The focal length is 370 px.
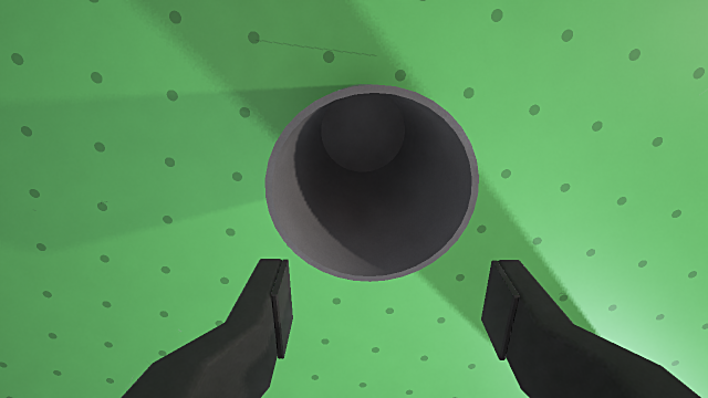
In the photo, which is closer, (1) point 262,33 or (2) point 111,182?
(1) point 262,33

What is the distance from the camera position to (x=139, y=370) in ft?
1.147

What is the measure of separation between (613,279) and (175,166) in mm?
365

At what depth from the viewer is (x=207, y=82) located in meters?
0.241

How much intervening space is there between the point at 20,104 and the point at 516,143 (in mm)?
340

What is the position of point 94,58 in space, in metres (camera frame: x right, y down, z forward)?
(-0.165, -0.090, 0.234)

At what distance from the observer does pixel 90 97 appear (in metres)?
0.244

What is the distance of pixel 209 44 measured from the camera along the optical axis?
232mm

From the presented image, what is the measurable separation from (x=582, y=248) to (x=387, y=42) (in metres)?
0.226

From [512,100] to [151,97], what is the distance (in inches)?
9.56

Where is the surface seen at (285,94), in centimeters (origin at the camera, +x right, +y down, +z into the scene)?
(-4.5, -7.0, 24.5)

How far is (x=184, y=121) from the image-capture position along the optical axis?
25.1 centimetres

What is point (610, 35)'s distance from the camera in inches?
9.16

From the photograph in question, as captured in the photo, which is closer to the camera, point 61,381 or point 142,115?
point 142,115

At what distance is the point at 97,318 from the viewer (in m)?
0.323

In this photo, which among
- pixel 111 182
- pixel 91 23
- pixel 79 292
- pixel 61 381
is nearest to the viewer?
pixel 91 23

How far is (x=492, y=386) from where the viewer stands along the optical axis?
0.365 meters
